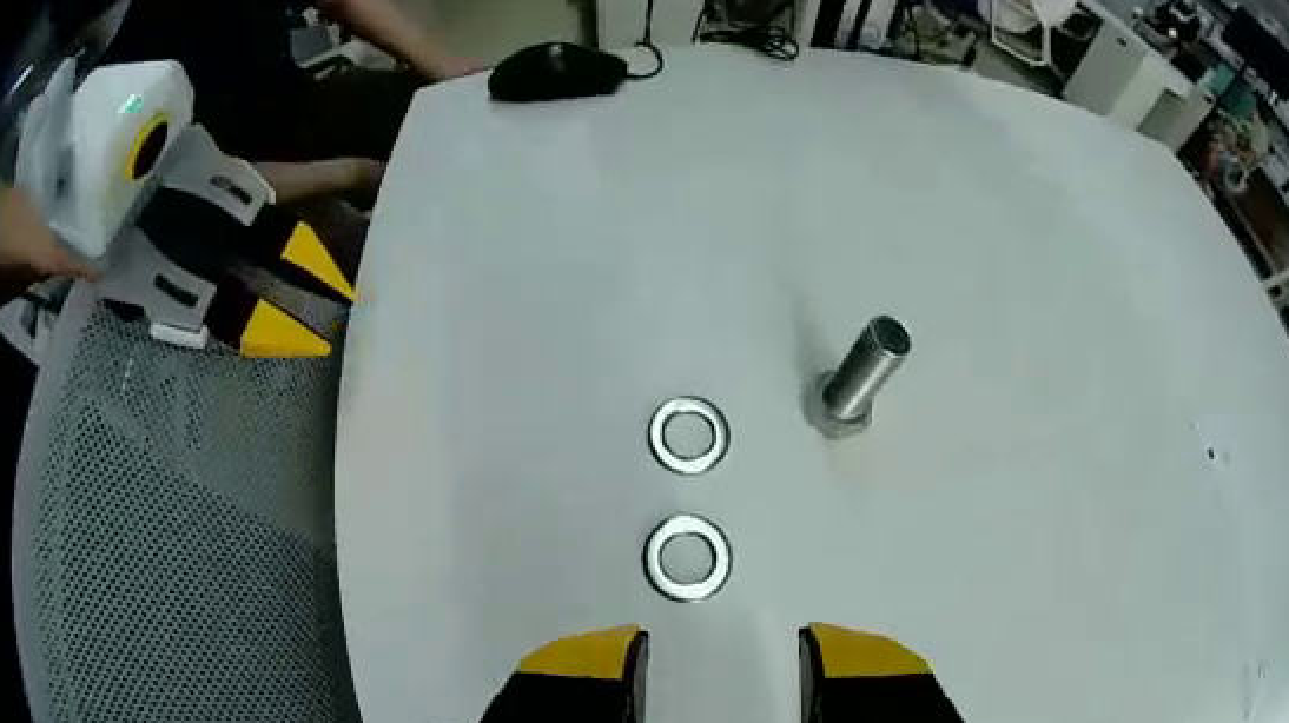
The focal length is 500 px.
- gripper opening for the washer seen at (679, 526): 0.034 m
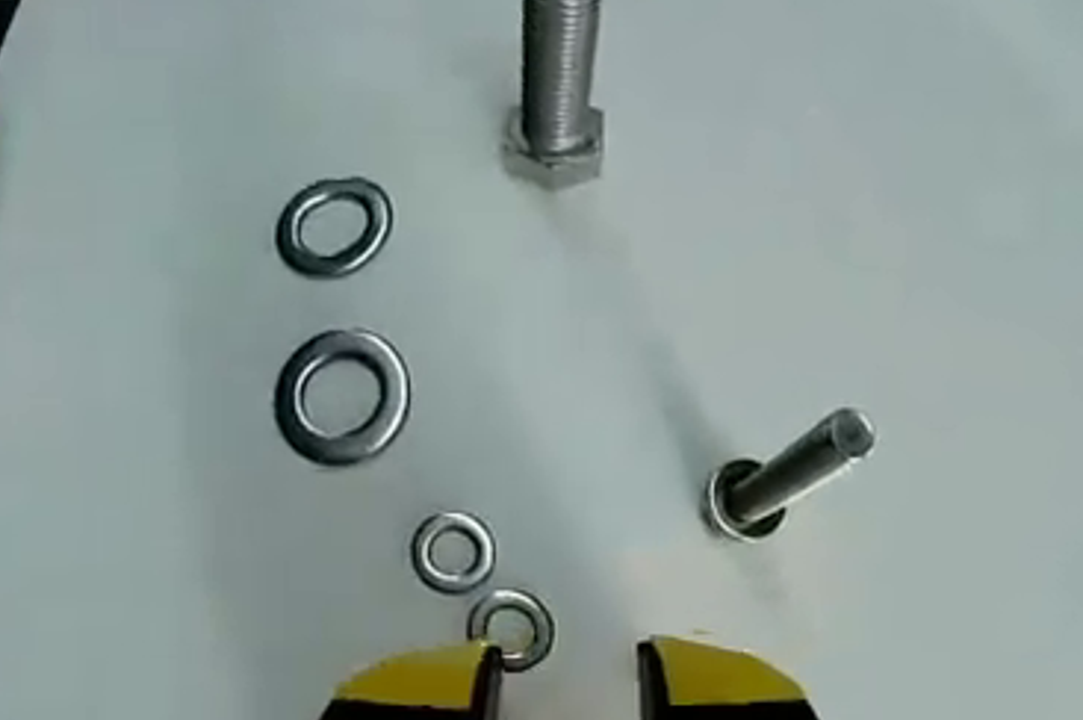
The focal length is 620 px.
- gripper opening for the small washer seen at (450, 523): 0.019 m
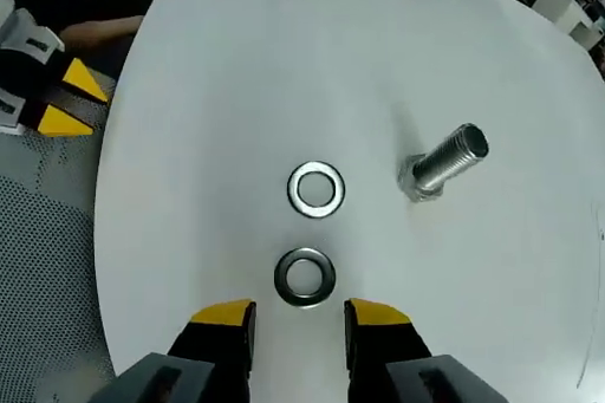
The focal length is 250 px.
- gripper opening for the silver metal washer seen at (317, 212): 0.035 m
